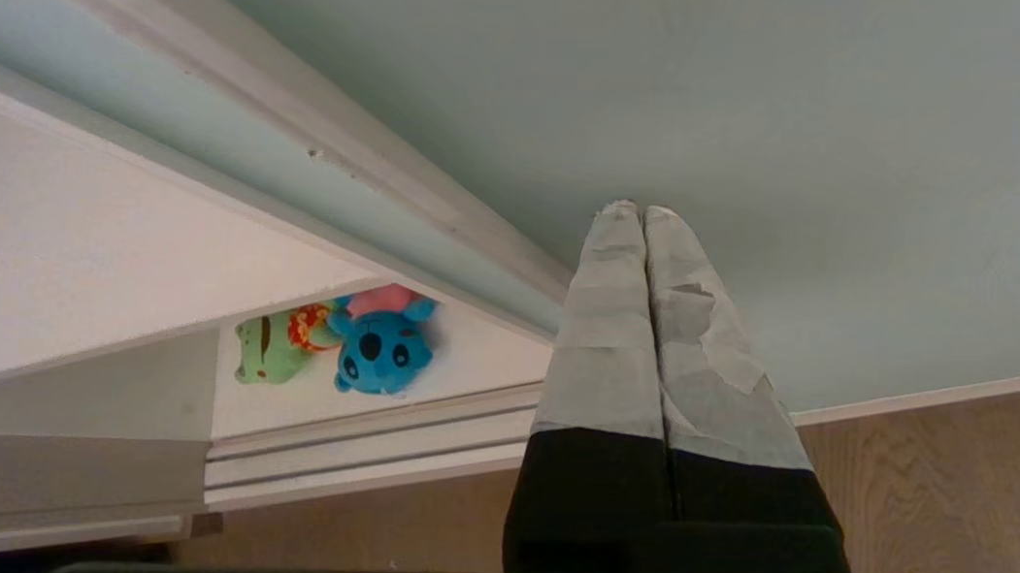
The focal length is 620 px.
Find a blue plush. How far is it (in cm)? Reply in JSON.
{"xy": [385, 353], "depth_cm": 85.2}
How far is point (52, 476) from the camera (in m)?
0.79
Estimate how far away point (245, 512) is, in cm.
103.7
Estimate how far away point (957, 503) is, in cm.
74.5
